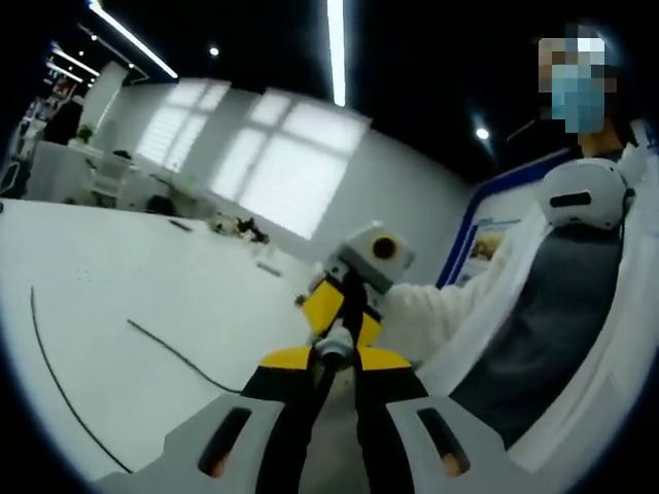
Which one is closer to the lens, the point at (421, 161) or the point at (264, 313), in this image?
The point at (264, 313).
How far does the point at (179, 288) lie from the point of view of this shot? A rough figure will do.
0.6 m.
How far back from the lens is the point at (265, 198)? A rough figure will do.
2.5 m.
Range to the point at (397, 178)? A rough figure will do.
2.5 m.
Along the viewing direction, how far away is the point at (358, 177)? A rough figure will do.
2.5 m.
Between the point at (421, 161) and the point at (265, 198), how far is it? A rough figure will do.
2.0 m.
